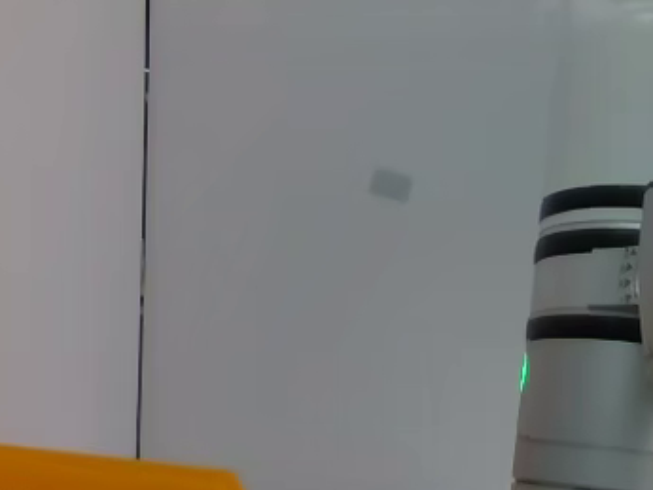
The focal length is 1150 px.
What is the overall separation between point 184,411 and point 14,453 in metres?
0.363

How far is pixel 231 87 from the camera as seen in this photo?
890mm

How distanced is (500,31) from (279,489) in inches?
15.00

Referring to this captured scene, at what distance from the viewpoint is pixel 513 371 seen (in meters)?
0.829

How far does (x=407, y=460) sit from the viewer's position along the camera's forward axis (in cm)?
85.3

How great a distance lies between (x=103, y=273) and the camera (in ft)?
2.812

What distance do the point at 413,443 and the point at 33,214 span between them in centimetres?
31.6

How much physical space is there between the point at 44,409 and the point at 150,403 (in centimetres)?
13.4

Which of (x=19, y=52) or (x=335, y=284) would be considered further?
(x=335, y=284)

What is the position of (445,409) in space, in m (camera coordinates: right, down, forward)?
(0.088, 0.122, 0.844)

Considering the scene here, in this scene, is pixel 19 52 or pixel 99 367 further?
pixel 99 367

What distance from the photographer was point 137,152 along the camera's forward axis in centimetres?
90.0

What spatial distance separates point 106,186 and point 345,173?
0.174m

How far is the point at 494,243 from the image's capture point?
0.832 metres

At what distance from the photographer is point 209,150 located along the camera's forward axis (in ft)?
2.939

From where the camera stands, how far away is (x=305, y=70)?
0.872 m

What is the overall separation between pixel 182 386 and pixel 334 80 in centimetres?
26.5

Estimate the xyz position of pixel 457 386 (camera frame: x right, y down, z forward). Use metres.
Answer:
(0.096, 0.105, 0.842)

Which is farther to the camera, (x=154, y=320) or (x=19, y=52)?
(x=154, y=320)

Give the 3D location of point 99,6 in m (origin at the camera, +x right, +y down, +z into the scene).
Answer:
(-0.159, -0.167, 0.842)

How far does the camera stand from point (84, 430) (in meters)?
0.843
